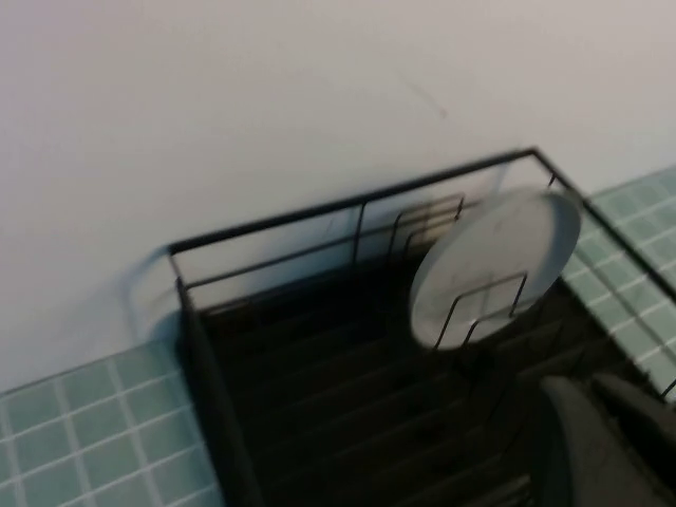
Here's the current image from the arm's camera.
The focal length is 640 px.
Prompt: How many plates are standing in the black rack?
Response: One plate

Prompt: Which one's nearer, pixel [82, 489] or pixel [282, 33]?
Response: pixel [282, 33]

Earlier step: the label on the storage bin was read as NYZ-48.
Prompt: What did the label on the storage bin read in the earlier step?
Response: The label on the storage bin read NYZ-48.

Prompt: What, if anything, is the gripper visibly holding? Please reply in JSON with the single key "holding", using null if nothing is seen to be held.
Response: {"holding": null}

Prompt: What's the depth to the rack @ [318, 390]? Don't use digits.
Response: sixty-two centimetres

Prompt: what depth is pixel [260, 404] at
Don't use digits.
Response: sixty centimetres

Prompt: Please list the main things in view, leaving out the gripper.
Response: Plate, black rack, tiled surface, wall

